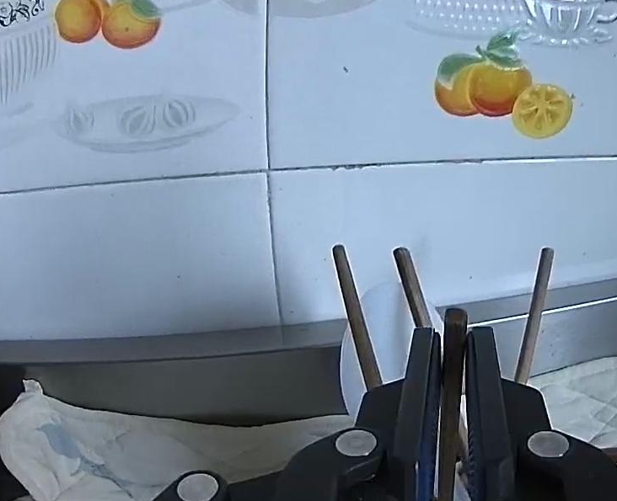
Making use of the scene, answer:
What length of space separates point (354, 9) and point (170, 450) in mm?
314

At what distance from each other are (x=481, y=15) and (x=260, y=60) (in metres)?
0.133

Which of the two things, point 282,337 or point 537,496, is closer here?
point 537,496

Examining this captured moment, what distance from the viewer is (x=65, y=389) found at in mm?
330

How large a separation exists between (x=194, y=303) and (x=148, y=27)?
6.94 inches

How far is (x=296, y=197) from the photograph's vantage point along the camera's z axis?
318 millimetres

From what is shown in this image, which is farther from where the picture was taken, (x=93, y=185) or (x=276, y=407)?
(x=276, y=407)

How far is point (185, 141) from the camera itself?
0.294 m

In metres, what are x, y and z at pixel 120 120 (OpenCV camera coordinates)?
(-0.113, -0.071, 0.285)

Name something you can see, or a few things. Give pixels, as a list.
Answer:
- chopstick (451, 379)

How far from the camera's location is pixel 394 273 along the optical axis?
0.350m

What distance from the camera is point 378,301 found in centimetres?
34.8

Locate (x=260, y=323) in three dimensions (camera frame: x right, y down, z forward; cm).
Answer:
(-3.4, 5.0, 35.8)

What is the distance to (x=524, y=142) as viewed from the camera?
31.5 centimetres

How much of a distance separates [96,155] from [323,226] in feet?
0.491

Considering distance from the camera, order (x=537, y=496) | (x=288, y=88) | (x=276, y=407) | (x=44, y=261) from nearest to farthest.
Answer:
(x=537, y=496), (x=288, y=88), (x=44, y=261), (x=276, y=407)

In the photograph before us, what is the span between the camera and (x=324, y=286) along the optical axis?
0.350 m

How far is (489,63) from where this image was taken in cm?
28.8
